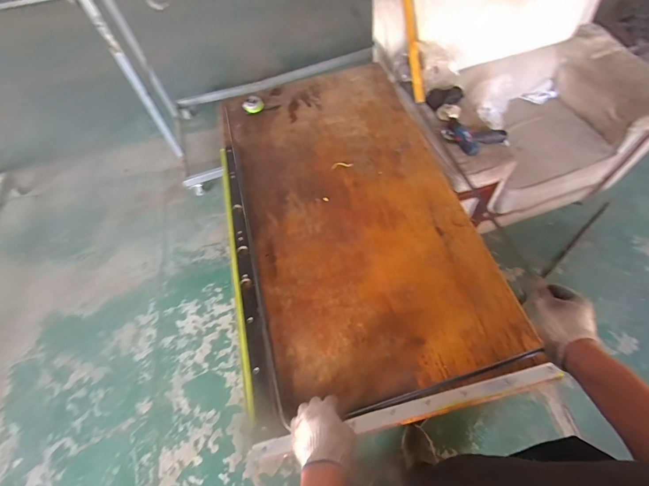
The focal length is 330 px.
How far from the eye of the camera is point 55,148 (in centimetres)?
217.1

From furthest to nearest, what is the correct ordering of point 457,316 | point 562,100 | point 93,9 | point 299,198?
point 562,100, point 93,9, point 299,198, point 457,316

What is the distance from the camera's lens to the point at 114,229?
1951 millimetres

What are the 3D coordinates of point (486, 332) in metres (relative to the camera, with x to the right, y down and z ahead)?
(0.356, 0.196, 0.729)

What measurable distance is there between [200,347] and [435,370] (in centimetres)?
118.2

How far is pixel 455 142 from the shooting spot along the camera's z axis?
1.276 meters

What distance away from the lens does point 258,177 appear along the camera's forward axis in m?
1.013

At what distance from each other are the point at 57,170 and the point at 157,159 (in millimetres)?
684

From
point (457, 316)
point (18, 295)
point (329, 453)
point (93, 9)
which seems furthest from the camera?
point (18, 295)

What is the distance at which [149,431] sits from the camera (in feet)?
4.533

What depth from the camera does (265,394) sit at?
0.703 meters

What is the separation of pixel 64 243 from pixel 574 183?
272.8cm

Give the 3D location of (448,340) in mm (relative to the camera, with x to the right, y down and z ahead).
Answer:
(273, 216, 728)

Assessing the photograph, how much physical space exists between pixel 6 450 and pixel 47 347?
42.1 centimetres

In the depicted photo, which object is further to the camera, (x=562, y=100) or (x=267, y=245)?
(x=562, y=100)

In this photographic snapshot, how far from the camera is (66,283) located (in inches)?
69.62

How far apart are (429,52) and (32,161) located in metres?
2.480

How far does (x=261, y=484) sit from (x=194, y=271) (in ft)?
3.341

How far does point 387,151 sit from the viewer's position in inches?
40.34

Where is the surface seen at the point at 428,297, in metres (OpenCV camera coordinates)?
(0.244, 0.128, 0.779)

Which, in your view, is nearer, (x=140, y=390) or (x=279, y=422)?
(x=279, y=422)

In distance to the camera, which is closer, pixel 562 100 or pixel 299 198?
pixel 299 198

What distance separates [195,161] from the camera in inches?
77.75
